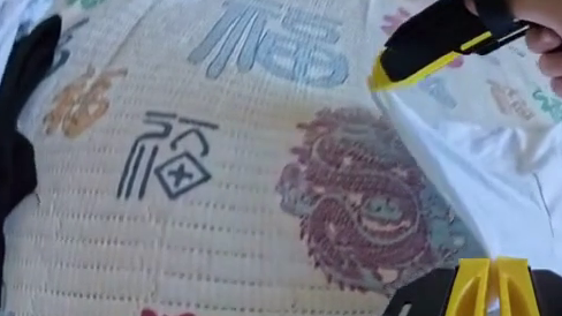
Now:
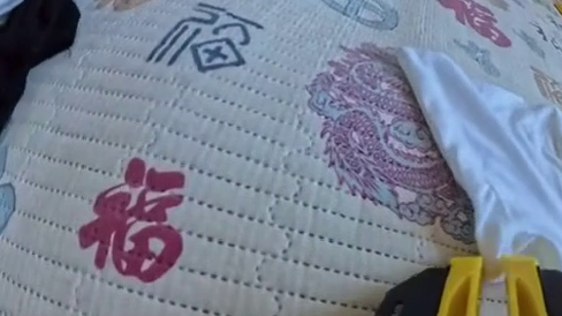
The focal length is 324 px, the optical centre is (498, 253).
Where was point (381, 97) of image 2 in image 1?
[347, 175]
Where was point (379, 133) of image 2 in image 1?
[352, 217]
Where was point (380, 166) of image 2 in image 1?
[360, 253]
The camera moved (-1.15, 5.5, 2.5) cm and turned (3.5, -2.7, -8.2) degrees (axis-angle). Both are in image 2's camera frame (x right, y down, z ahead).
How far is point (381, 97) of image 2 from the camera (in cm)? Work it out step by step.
Match in image 1: (347, 175)
Lens distortion: too large to triangulate
Depth by eye ~ 22.0 cm
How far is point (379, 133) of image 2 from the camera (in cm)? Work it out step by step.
Match in image 1: (352, 217)
Lens distortion: too large to triangulate
Depth by eye ~ 20.5 cm
